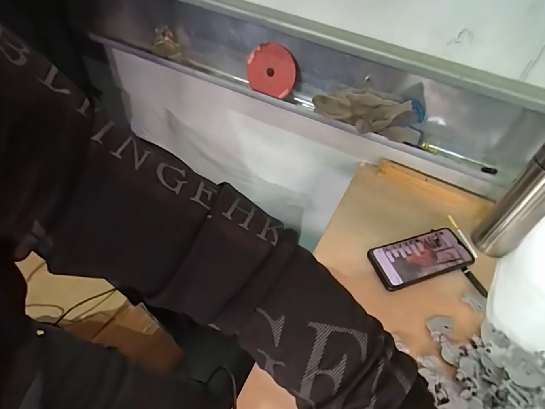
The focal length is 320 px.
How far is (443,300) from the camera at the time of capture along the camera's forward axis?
45.6cm

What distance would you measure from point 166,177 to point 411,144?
485 mm

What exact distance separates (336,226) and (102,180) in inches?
16.56

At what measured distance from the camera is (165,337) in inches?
24.10

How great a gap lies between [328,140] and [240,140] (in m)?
0.242

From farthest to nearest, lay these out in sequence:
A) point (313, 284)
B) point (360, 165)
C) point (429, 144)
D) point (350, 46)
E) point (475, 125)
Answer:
point (475, 125) → point (360, 165) → point (429, 144) → point (350, 46) → point (313, 284)

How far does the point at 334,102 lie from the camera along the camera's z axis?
0.600 metres

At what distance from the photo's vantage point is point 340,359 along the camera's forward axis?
0.202m

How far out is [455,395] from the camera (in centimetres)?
36.3

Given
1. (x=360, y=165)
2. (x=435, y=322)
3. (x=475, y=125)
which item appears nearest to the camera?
(x=435, y=322)

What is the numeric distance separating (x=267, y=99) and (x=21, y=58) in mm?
492

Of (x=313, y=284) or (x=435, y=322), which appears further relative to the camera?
(x=435, y=322)

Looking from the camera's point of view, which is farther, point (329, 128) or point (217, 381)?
point (329, 128)

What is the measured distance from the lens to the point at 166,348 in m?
0.608

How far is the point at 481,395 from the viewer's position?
363mm

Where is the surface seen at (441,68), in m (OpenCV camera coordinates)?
(0.268, -0.216, 0.481)

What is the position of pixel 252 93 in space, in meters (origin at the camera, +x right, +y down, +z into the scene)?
(-0.037, -0.222, 0.652)

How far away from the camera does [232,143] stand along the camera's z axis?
0.822m

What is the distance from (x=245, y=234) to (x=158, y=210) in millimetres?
54

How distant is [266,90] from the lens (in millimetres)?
672

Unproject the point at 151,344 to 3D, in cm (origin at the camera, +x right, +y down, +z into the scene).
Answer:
(-21.5, 25.3, 60.8)

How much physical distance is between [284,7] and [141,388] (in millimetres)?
688

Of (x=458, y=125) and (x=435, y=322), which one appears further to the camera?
(x=458, y=125)
